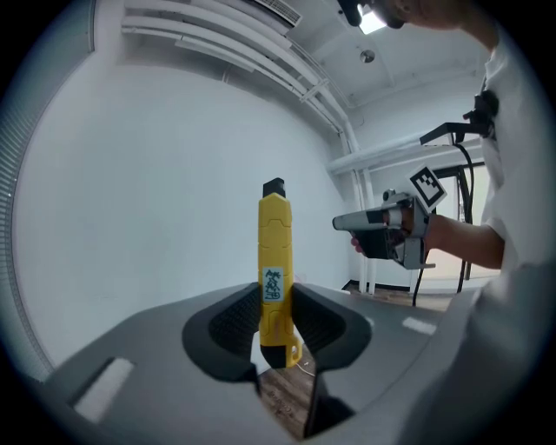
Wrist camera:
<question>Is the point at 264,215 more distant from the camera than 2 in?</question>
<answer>yes</answer>
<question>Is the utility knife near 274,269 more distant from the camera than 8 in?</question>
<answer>no</answer>
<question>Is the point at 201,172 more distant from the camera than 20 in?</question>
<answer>no</answer>
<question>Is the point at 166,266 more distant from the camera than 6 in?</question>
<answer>yes</answer>
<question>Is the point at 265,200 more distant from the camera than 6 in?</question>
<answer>no</answer>
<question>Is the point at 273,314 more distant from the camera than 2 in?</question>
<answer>yes</answer>
